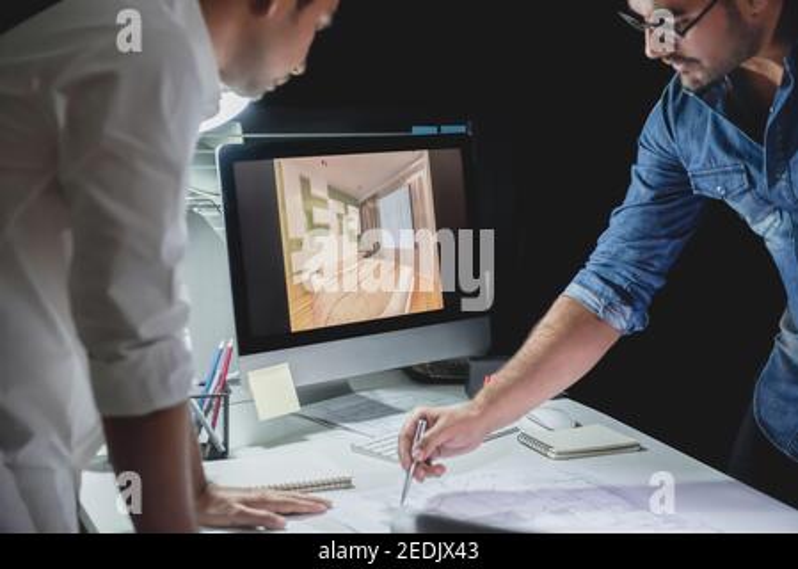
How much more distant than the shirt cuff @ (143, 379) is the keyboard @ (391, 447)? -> roughly 0.60 meters
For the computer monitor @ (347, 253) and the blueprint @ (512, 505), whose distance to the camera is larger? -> the computer monitor
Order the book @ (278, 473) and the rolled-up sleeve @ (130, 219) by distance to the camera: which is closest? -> the rolled-up sleeve
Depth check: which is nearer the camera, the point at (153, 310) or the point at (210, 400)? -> the point at (153, 310)
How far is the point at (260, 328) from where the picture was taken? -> roughly 1.99 meters
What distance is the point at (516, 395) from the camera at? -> roughly 1.92 meters
